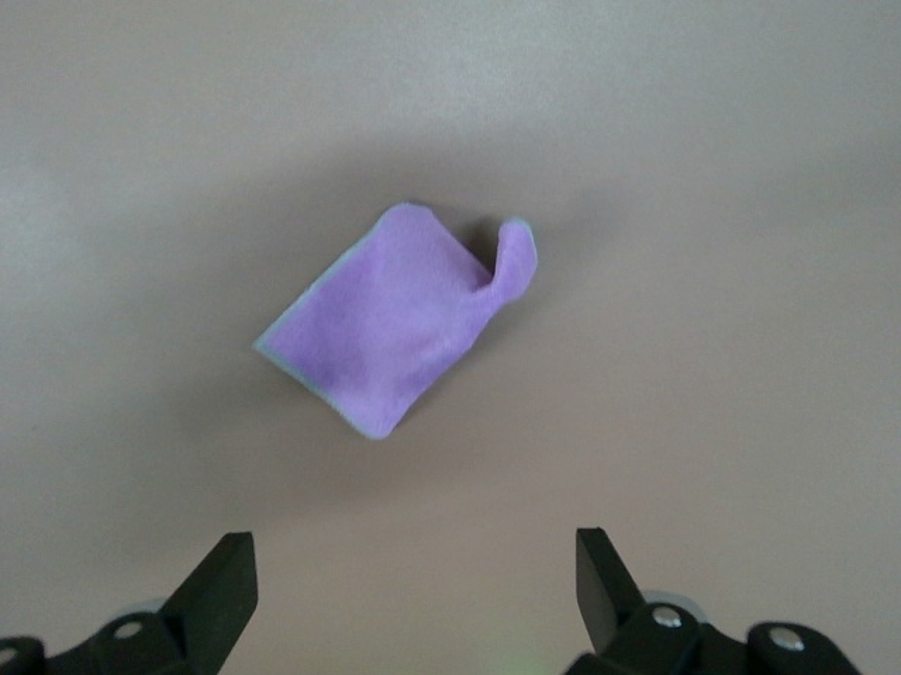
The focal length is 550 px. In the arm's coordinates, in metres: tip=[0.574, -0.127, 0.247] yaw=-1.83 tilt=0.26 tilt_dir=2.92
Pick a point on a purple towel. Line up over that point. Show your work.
Purple towel: pixel (404, 303)
Going straight down, the gripper lands at: (430, 313)
Offset right in the picture ~ -0.018 m
Offset up in the picture ~ 0.000 m
Picture right, in the arm's axes = (cos(yaw), sin(yaw)) = (cos(-1.83), sin(-1.83)) = (-0.256, -0.967)
Picture up, in the arm's axes = (-sin(yaw), cos(yaw)) = (0.967, -0.256)
Move = offset right * picture right + offset up * picture up = -0.018 * (-0.256, -0.967) + 0.000 * (0.967, -0.256) = (0.005, 0.017) m
New position = tip + move = (0.574, -0.127) + (0.005, 0.017) = (0.579, -0.110) m
Distance to move = sqrt(0.005**2 + 0.017**2) = 0.018 m
Lined up to begin with (within 0.02 m)? 0.018 < 0.02, so yes
